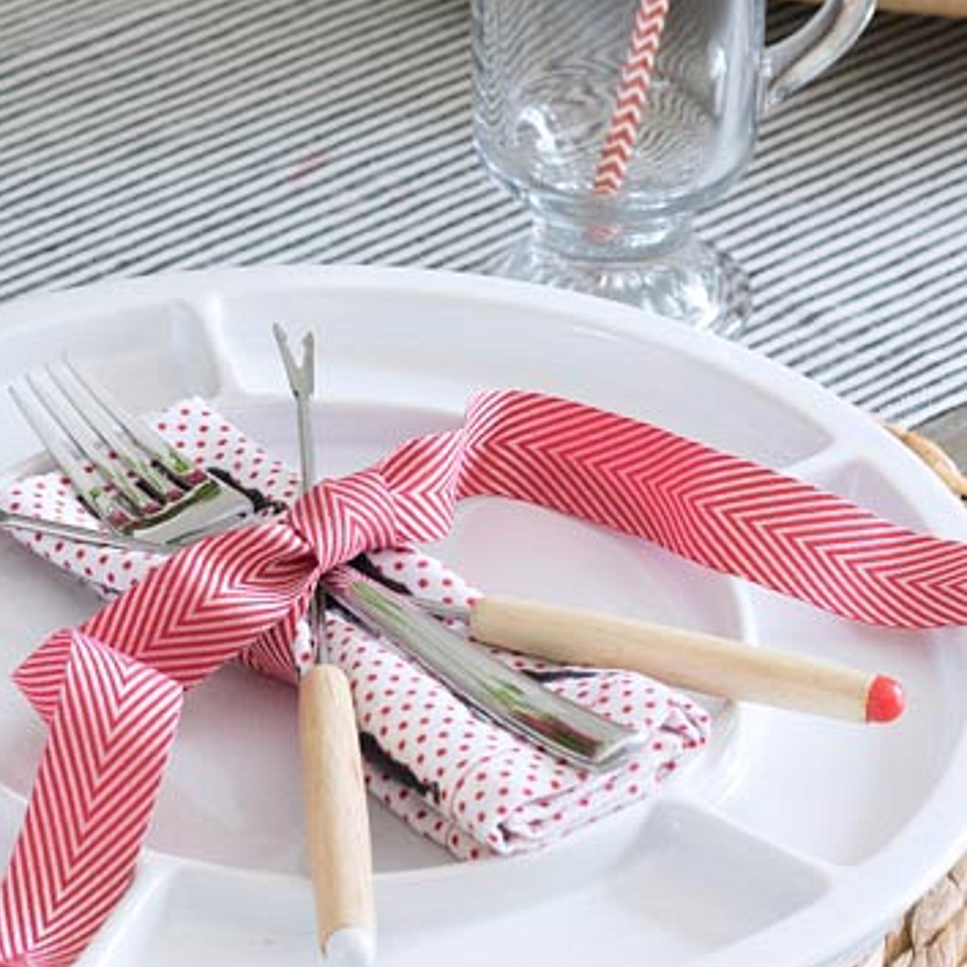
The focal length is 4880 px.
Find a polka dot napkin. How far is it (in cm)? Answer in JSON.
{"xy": [402, 697], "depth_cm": 97.1}
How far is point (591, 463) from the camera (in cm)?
104.1
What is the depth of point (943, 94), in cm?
129.5
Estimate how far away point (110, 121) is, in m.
1.29
